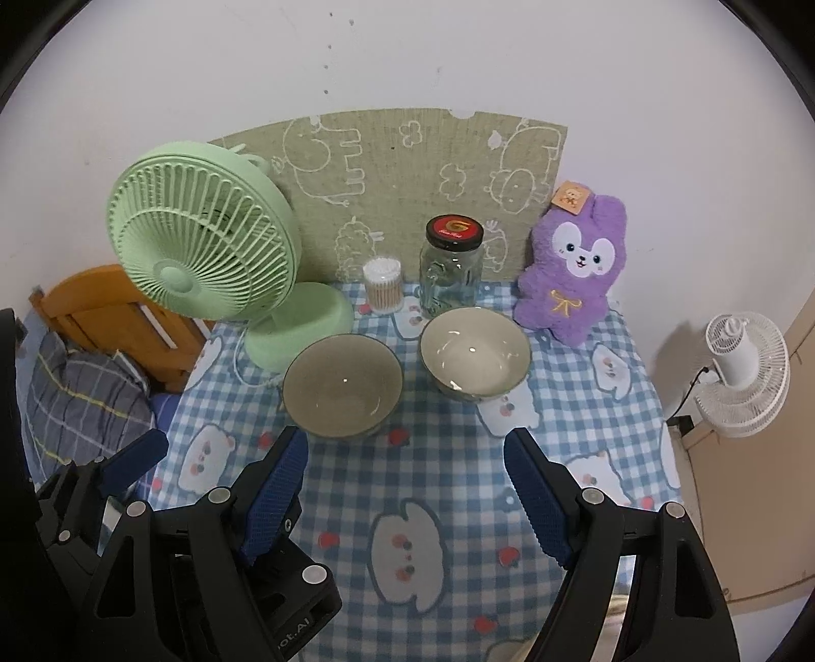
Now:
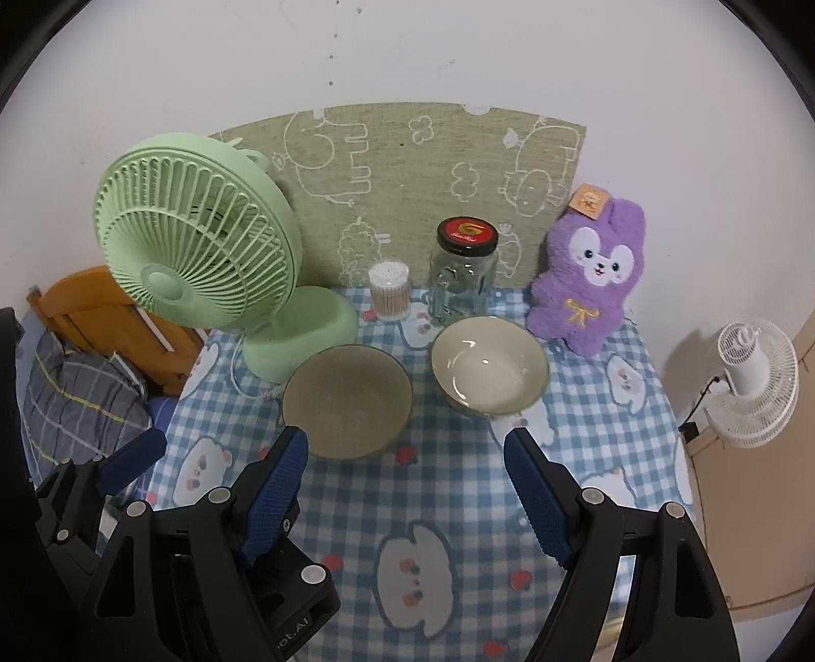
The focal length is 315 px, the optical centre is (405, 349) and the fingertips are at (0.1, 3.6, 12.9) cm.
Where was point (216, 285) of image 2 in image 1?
[224, 278]
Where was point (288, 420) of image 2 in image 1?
[288, 407]
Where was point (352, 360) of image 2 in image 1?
[348, 350]
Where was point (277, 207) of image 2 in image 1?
[279, 208]
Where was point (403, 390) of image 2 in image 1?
[395, 377]
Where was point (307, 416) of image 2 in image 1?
[306, 402]
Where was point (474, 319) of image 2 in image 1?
[460, 310]
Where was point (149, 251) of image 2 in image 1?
[162, 247]
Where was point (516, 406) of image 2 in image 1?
[501, 390]
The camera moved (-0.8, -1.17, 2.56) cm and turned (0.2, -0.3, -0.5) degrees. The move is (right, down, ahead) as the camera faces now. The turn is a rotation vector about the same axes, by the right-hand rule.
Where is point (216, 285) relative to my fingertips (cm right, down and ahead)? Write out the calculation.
Match in image 1: (224, 278)
Lens distortion: too large to triangulate
Depth: about 20.4 cm
Right of the camera: about -14.3 cm
Down from the camera: about -4.9 cm
From the fingertips = (right, down, depth) - fingertips = (-14.3, -4.9, 20.4) - (0.1, 3.6, 12.9) = (-14.4, -8.5, 7.5) cm
Would the fingertips close on that exact spot? no
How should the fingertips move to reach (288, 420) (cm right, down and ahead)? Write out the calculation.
Match in image 1: (288, 407)
Lens distortion: too large to triangulate
Depth: about 27.8 cm
Right of the camera: about -11.1 cm
Down from the camera: about 6.7 cm
From the fingertips = (right, down, depth) - fingertips = (-11.1, 6.7, 27.8) - (0.1, 3.6, 12.9) = (-11.2, 3.1, 14.9) cm
Would the fingertips close on that exact spot? no
